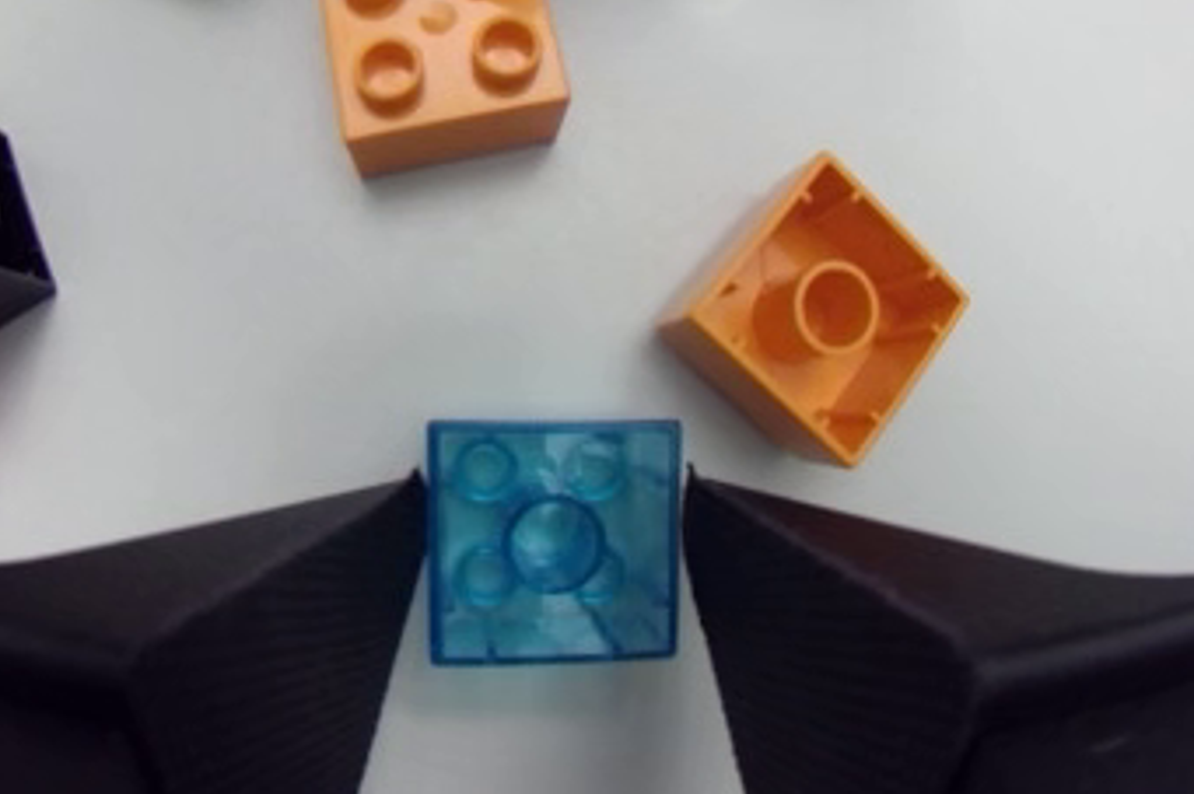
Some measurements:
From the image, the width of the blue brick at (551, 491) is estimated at 1.2 inches.
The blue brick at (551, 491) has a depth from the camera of 3.8 inches.
